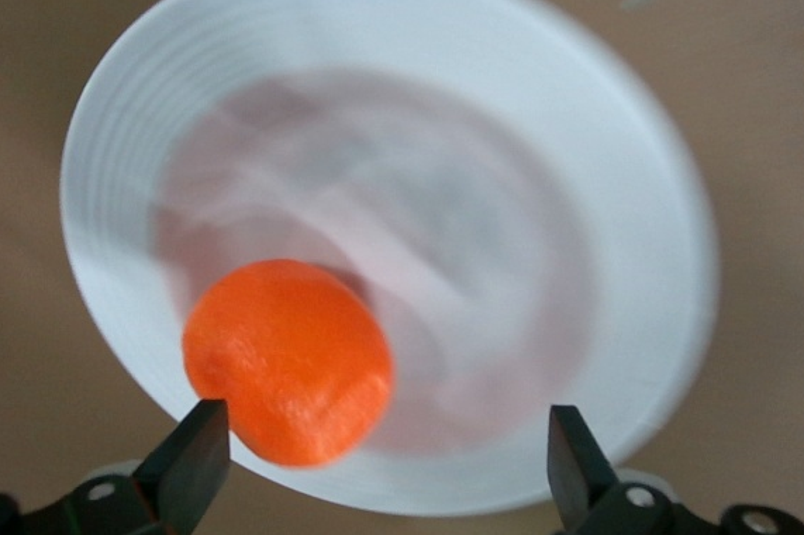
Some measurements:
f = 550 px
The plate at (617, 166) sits 10.6 cm from the gripper's fingertips.
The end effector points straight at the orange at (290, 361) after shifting 3.1 cm left and 2.1 cm up.
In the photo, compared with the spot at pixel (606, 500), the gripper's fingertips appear higher.
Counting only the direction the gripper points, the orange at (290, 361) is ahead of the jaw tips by 0.6 cm.
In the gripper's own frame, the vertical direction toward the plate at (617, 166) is up.
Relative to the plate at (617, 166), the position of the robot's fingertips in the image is lower.
